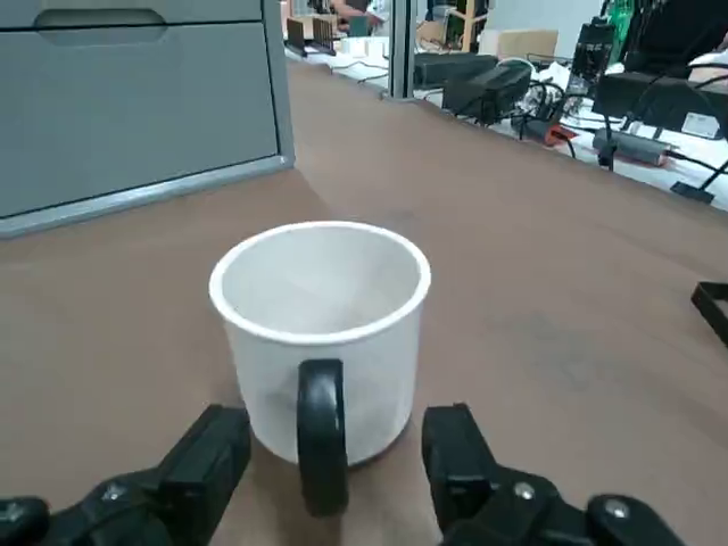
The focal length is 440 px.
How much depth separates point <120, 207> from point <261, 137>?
About 7.8cm

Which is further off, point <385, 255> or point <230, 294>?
Point <385, 255>

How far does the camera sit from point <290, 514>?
About 18.7cm

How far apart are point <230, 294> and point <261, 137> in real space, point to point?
About 38.2cm

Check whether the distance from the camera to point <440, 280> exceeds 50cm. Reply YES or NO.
NO

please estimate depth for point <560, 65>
About 120.3cm

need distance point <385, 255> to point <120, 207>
About 35.0cm

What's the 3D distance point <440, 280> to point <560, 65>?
About 114.6cm

